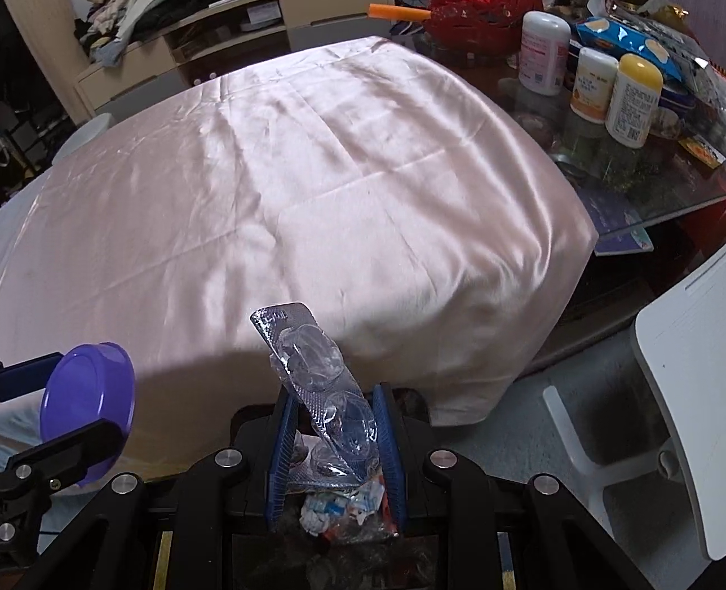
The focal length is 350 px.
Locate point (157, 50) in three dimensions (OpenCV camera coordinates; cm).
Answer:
(-84.1, -106.9, 101.3)

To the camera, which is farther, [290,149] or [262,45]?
[262,45]

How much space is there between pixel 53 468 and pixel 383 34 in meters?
1.745

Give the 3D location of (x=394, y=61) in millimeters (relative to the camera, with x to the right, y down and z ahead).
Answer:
(50, -313, 387)

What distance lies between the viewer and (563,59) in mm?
291

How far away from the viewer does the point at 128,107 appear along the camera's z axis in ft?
3.808

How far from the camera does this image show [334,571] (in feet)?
1.207

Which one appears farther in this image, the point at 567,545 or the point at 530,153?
the point at 530,153

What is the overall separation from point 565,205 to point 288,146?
0.242 metres

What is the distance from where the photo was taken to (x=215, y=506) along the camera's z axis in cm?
5.7

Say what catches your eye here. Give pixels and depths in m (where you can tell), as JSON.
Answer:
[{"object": "white chair", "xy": [711, 412]}, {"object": "dark bin", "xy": [344, 553], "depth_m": 0.386}, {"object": "red basket", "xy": [485, 1]}, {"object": "shiny pink cloth", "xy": [310, 181], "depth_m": 0.262}, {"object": "blue snack packet", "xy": [632, 40]}]

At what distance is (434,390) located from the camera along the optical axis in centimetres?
31.7

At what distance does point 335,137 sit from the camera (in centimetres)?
29.7

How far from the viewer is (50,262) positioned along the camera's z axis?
26.7 cm

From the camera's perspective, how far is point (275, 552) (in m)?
0.304

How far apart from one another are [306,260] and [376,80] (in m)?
0.289

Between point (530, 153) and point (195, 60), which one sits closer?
point (530, 153)

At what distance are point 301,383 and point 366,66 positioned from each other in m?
0.452
